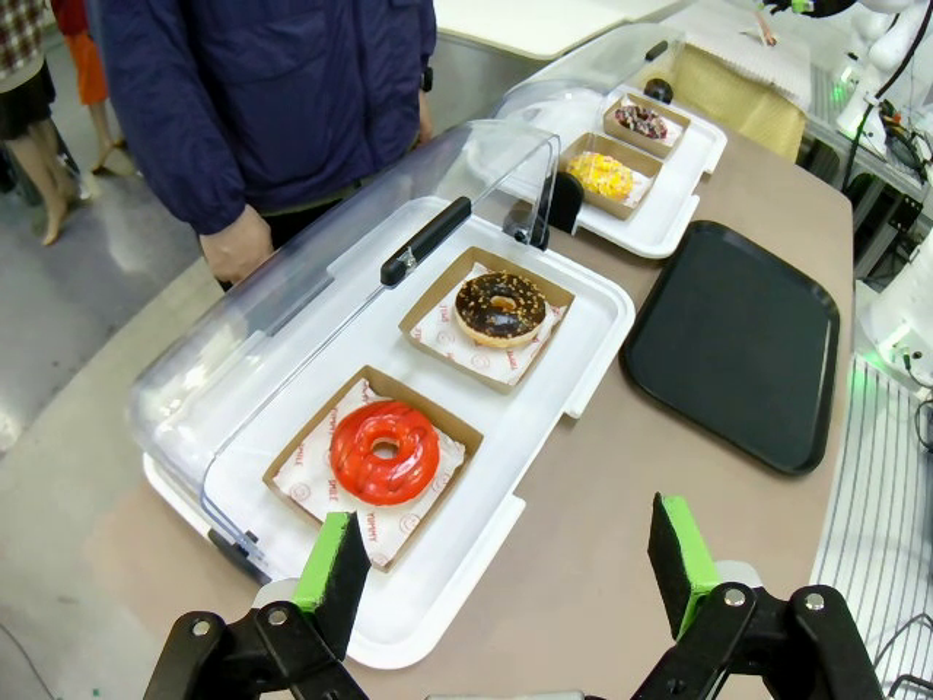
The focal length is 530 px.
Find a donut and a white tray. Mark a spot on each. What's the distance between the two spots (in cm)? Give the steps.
Donut: at (376, 480), depth ≈ 40.5 cm
White tray: at (410, 604), depth ≈ 38.1 cm
Offset across the image ≈ 10.0 cm
Depth offset = 40.5 - 38.1 = 2.4 cm
Total distance = sqrt(offset across the image^2 + depth offset^2) = sqrt(10.0^2 + 2.4^2) = 10.3 cm
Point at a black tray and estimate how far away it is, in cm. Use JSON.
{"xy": [734, 339], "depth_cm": 58.5}
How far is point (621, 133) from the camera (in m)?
0.791
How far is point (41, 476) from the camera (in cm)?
121.0
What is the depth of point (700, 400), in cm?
52.8
